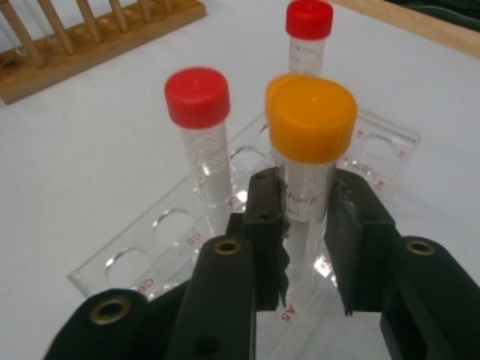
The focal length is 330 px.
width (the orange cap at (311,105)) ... 17 millimeters
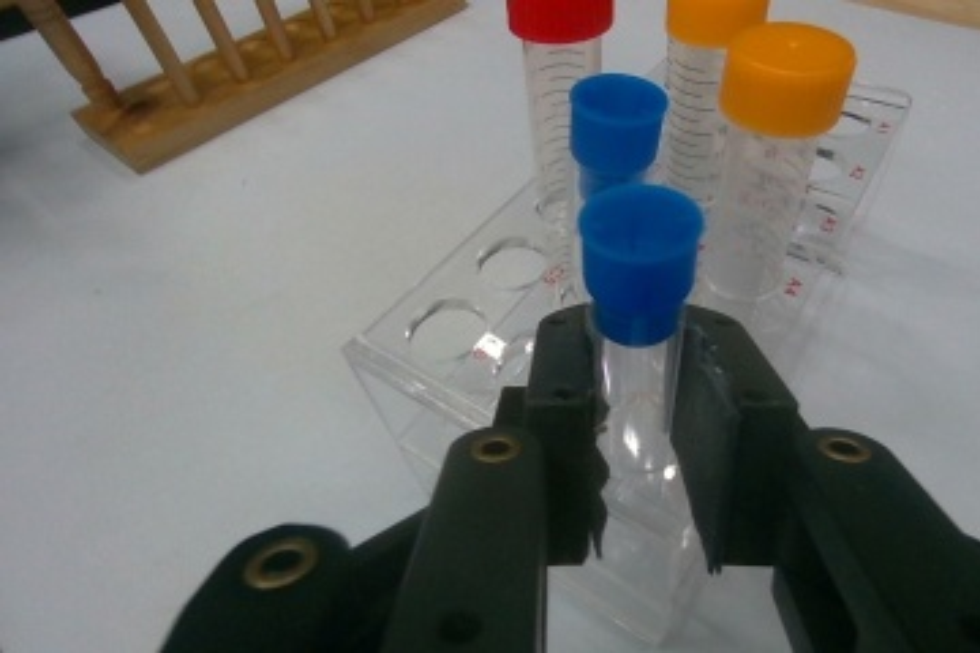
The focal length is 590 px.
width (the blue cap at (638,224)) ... 12 millimeters
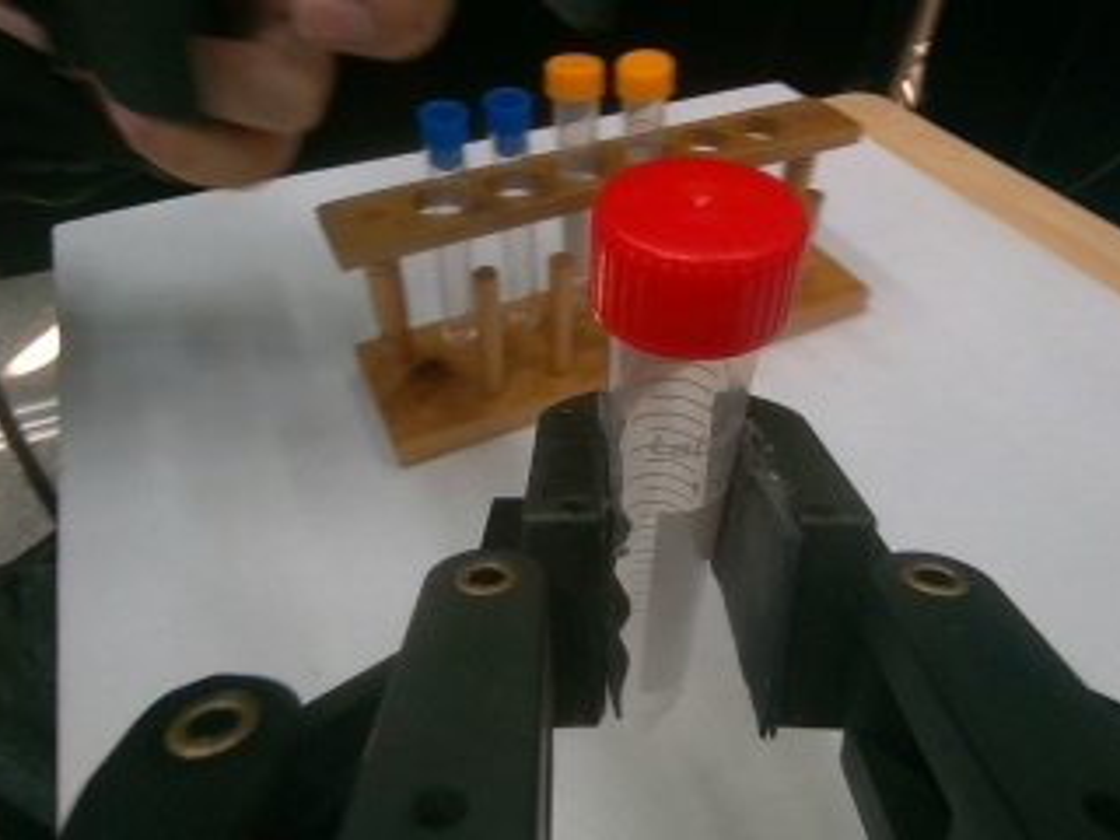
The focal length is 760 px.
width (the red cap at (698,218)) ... 16 millimeters
